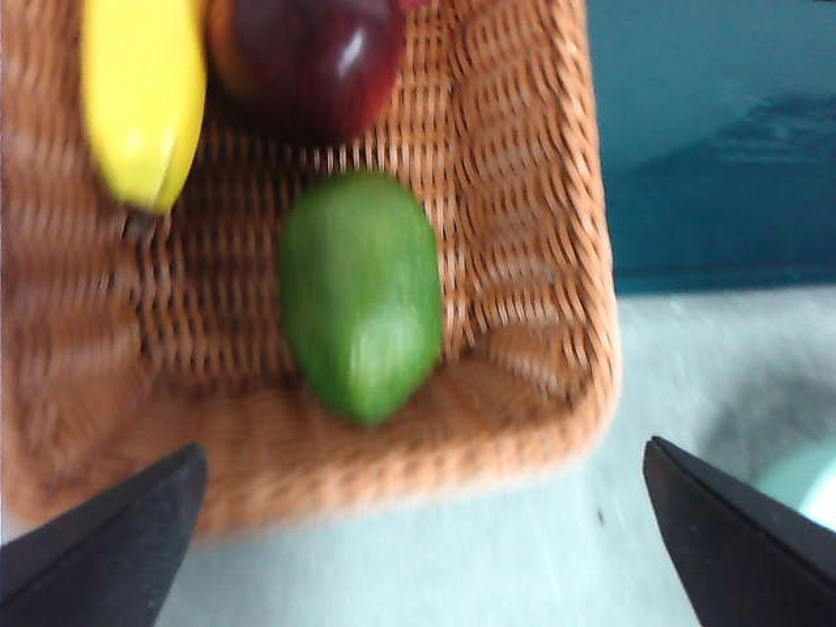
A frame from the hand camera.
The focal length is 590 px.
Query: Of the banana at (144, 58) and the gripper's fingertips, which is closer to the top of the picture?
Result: The banana at (144, 58)
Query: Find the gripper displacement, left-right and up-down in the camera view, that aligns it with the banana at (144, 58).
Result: Left: 90 mm, up: 81 mm
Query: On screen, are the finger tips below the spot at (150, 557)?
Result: No
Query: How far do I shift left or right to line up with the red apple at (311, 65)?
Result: Left: 37 mm
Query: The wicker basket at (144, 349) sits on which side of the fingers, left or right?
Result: Left
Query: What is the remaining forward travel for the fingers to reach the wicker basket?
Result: 98 mm
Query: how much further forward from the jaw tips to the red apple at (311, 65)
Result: 94 mm
